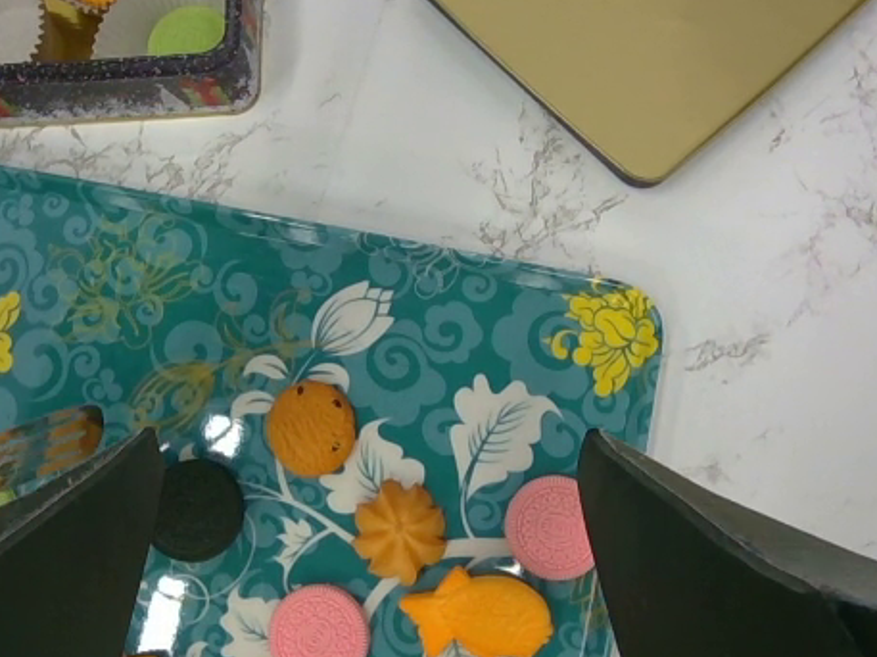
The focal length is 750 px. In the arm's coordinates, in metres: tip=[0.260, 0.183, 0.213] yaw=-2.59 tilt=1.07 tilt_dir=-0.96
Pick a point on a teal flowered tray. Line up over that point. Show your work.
Teal flowered tray: pixel (35, 294)
Going straight down, the gripper lands at: (417, 481)
Gap right in the image ≈ -0.189 m
Gap up in the image ≈ 0.094 m
Image right, in the arm's axes = (cos(yaw), sin(yaw)) = (cos(-2.59), sin(-2.59)) = (-0.852, -0.524)
Image up, in the arm's axes = (-sin(yaw), cos(yaw)) = (0.524, -0.852)
Move = gap right · image right + gap up · image up = -0.189 · (-0.852, -0.524) + 0.094 · (0.524, -0.852) = (0.210, 0.019) m
New position = tip + move = (0.260, 0.183) + (0.210, 0.019) = (0.470, 0.202) m
Length of the move = √(0.210² + 0.019²) = 0.211 m
Lined up before the move (within 0.02 m)? 0.211 ≥ 0.02, so no
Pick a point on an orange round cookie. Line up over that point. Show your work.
Orange round cookie: pixel (311, 419)
Going straight down, the gripper lands at: (417, 481)
Gap right in the image ≈ -0.047 m
Gap up in the image ≈ 0.027 m
Image right, in the arm's axes = (cos(yaw), sin(yaw)) = (cos(-2.59), sin(-2.59)) = (-0.852, -0.524)
Image up, in the arm's axes = (-sin(yaw), cos(yaw)) = (0.524, -0.852)
Move = gap right · image right + gap up · image up = -0.047 · (-0.852, -0.524) + 0.027 · (0.524, -0.852) = (0.054, 0.002) m
New position = tip + move = (0.260, 0.183) + (0.054, 0.002) = (0.314, 0.185) m
Length of the move = √(0.054² + 0.002²) = 0.054 m
Lined up before the move (within 0.02 m)? 0.054 ≥ 0.02, so no
